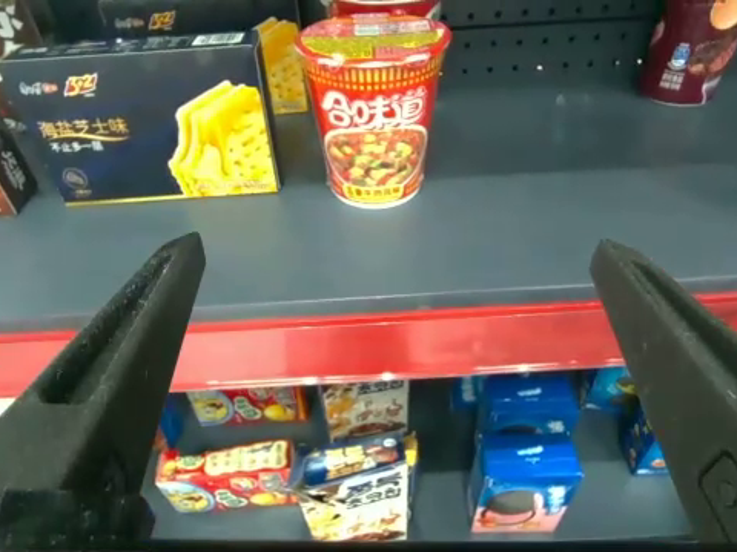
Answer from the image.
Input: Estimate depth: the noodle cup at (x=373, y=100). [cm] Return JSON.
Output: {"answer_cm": 27.5}
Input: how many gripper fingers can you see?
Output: There are two gripper fingers in view.
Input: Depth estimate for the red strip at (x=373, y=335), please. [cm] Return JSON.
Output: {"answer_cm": 27.0}
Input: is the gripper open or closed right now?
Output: It's open.
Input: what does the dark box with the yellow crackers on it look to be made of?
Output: It looks like thin printed cardboard.
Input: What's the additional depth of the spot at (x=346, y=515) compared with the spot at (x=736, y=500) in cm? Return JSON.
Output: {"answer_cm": 40.7}
